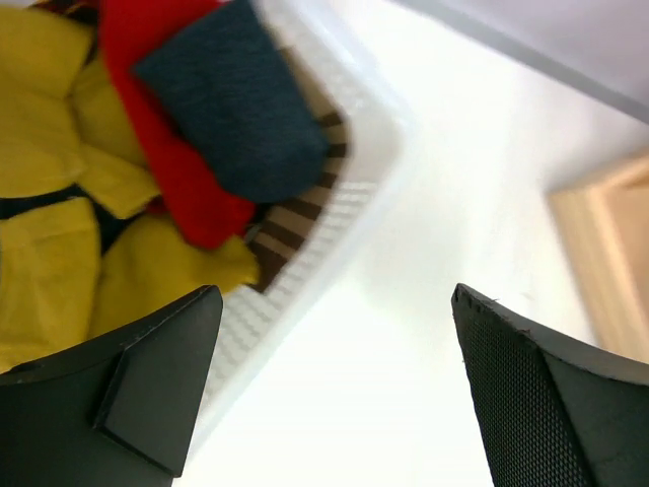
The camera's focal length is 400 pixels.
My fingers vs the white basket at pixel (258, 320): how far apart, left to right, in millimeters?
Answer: Left 45 millimeters.
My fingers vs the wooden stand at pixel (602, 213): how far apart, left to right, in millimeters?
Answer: Right 266 millimeters.
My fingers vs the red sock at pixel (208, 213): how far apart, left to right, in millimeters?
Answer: Left 78 millimeters.
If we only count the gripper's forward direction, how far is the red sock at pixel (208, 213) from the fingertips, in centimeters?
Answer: 9.2 centimeters.
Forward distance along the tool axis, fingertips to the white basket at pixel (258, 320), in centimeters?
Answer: 3.8 centimeters.
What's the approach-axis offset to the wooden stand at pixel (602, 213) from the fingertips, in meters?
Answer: 0.193 meters.
